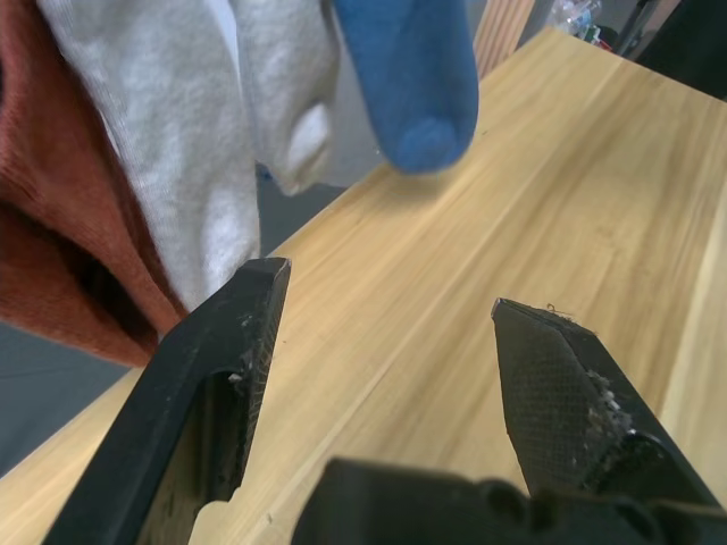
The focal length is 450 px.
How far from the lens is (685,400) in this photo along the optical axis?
239 mm

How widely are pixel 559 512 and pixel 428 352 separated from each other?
207mm

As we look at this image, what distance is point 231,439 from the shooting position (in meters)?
0.068

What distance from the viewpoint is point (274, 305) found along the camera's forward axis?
0.082 metres

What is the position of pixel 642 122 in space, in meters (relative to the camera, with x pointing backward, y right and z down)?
(-0.395, 0.249, -0.135)

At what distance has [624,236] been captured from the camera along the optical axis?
1.026ft

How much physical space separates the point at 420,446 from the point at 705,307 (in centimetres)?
20.2

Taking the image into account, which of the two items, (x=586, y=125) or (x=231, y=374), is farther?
(x=586, y=125)

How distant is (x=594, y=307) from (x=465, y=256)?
8.6cm

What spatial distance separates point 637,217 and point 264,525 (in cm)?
31.6

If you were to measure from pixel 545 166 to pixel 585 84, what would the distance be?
0.468ft

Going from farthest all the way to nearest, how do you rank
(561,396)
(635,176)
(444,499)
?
(635,176) > (561,396) > (444,499)

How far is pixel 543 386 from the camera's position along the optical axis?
0.081m

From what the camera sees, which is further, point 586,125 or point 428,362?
point 586,125

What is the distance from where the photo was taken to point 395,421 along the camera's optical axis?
0.768 ft

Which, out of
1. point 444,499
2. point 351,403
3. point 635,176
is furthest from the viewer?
point 635,176

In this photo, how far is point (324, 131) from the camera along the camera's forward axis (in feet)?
0.759

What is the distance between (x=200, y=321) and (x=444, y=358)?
20.3 cm

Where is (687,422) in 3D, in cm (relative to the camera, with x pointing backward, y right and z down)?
(-23.1, 17.0, 7.9)

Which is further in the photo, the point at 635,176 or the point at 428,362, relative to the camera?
the point at 635,176

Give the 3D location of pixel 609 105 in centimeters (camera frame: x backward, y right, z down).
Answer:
(-41.2, 22.9, -15.6)

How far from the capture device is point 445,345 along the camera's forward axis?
0.859 ft

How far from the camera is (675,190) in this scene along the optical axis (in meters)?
0.341
